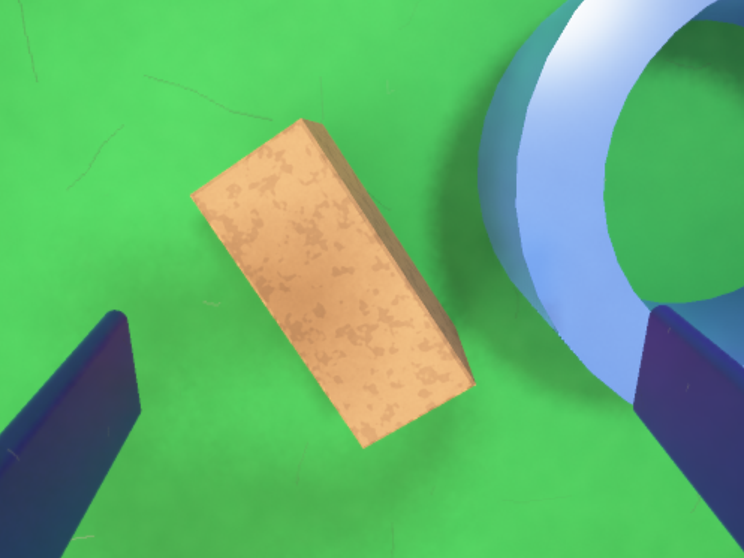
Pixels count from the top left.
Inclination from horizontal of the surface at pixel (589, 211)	0 deg
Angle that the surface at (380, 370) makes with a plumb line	90 deg
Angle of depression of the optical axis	76 deg
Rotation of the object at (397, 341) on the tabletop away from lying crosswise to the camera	57 deg
